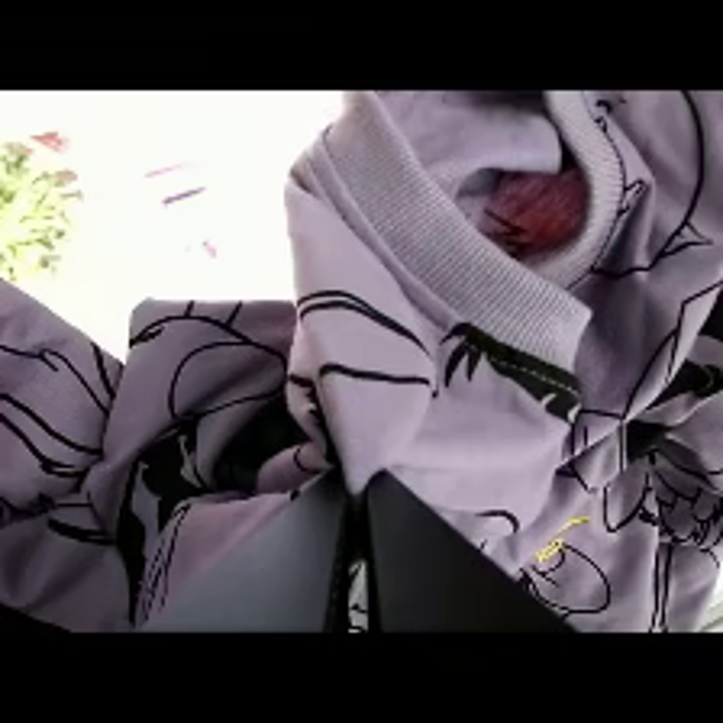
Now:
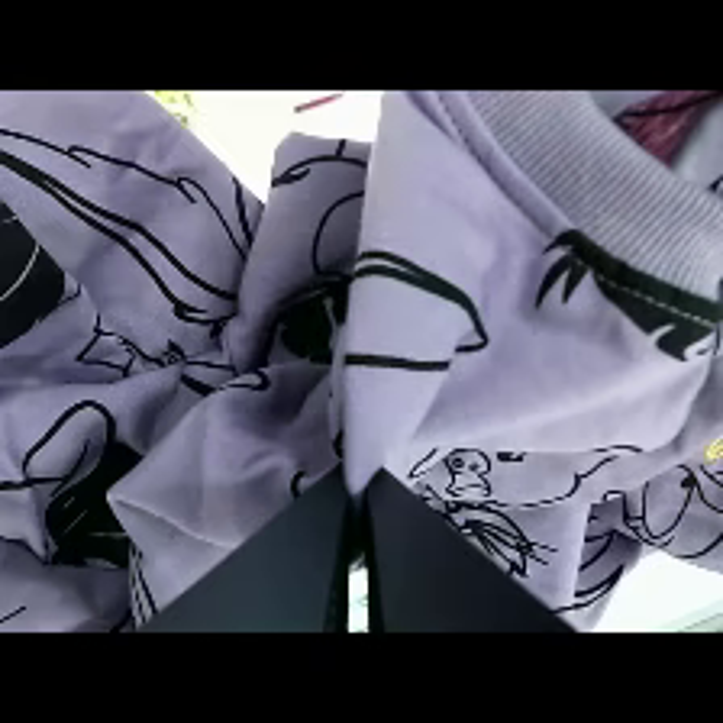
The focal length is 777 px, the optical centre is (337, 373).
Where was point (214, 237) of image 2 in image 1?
[77, 398]
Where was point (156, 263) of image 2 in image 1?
[23, 425]
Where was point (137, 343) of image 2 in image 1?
[7, 499]
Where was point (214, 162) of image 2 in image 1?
[75, 334]
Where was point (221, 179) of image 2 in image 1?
[82, 348]
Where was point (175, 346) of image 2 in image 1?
[45, 497]
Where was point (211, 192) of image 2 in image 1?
[73, 359]
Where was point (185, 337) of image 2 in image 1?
[54, 489]
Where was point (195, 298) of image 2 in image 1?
[61, 455]
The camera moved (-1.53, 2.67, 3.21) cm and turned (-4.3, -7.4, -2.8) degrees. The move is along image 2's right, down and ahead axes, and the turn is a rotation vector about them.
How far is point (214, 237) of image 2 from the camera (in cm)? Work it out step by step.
Same point in image 1: (77, 398)
Lens distortion: small
With the camera's turn undone = (77, 398) rotated by (4.3, 7.4, 2.8) degrees = (185, 330)
Parallax in y = 330 − 237 = 93 px
Pixels from centre = 330 − 373 = -43 px
Depth = (focal length × move down − pixels from centre × move ahead) / parallax = (777 × 2.67 − (-43) × 3.21) / 93 = (2074.59 − (-138.03)) / 93 = 2212.62 / 93 = 23.8 cm
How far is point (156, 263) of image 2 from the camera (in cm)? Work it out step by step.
Same point in image 1: (23, 425)
Lens distortion: small
With the camera's turn undone = (23, 425) rotated by (4.3, 7.4, 2.8) degrees = (134, 353)
Parallax in y = 353 − 263 = 90 px
Pixels from centre = 353 − 373 = -20 px
Depth = (focal length × move down − pixels from centre × move ahead) / parallax = (777 × 2.67 − (-20) × 3.21) / 90 = (2074.59 − (-64.2)) / 90 = 2138.79 / 90 = 23.8 cm
